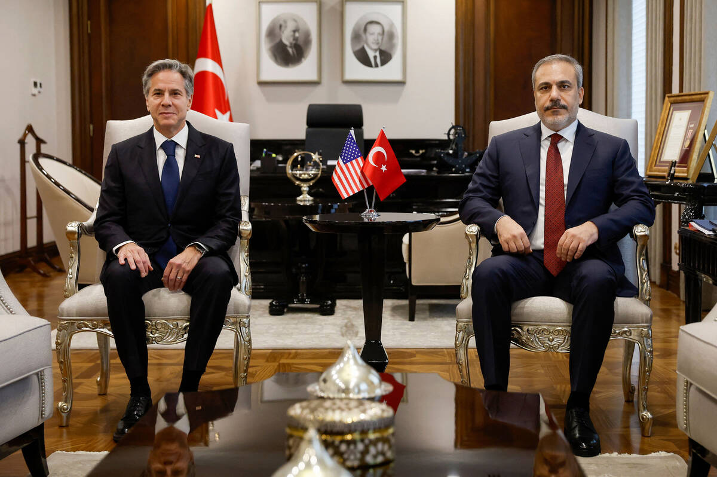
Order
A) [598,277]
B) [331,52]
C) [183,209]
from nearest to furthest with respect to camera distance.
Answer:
1. [598,277]
2. [183,209]
3. [331,52]

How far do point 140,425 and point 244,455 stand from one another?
0.88ft

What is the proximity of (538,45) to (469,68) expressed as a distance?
726mm

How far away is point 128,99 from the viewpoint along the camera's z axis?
7312mm

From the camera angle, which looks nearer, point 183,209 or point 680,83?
point 183,209

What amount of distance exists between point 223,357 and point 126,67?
15.9 ft

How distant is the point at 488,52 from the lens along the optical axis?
7121 mm

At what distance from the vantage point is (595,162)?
2.42 metres

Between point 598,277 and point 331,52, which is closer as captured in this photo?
point 598,277

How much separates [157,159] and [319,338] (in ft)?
4.84

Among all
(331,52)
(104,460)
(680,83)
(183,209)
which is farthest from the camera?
(331,52)

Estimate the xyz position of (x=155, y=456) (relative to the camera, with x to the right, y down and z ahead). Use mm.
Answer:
(-345, 372, 1227)

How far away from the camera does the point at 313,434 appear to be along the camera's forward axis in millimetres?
899

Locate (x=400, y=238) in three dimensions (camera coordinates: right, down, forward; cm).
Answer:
(28, 0, 483)

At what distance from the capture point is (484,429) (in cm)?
136

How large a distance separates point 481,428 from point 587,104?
20.9 feet

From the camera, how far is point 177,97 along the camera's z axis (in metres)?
2.56

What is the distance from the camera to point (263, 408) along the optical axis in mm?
1479

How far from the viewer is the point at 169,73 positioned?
8.36 feet

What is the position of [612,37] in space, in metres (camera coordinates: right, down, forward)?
(2.19, -1.73, 6.21)

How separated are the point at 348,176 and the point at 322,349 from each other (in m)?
0.94

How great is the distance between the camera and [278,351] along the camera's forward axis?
3.44m

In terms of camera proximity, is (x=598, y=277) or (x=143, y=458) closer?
(x=143, y=458)
